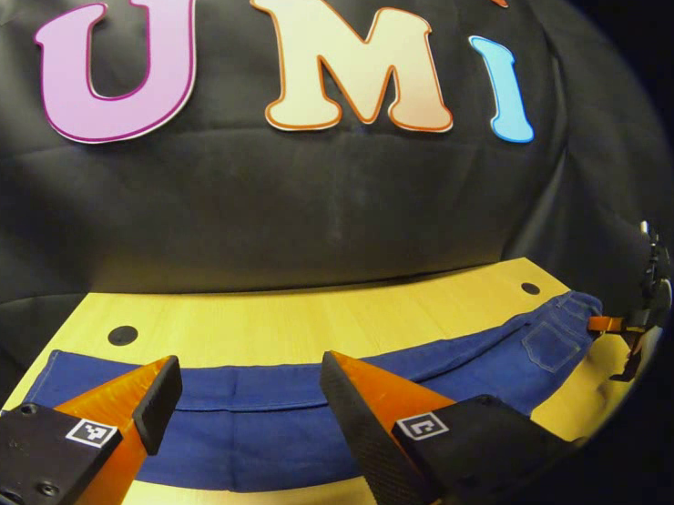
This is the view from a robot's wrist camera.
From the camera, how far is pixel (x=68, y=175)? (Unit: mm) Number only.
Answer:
293
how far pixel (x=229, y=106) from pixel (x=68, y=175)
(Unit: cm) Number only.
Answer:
29
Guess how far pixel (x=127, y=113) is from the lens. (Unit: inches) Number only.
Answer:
11
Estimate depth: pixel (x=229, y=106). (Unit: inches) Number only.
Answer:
13
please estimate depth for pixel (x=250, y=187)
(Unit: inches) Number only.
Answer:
16
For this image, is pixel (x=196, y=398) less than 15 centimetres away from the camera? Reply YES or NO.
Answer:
NO
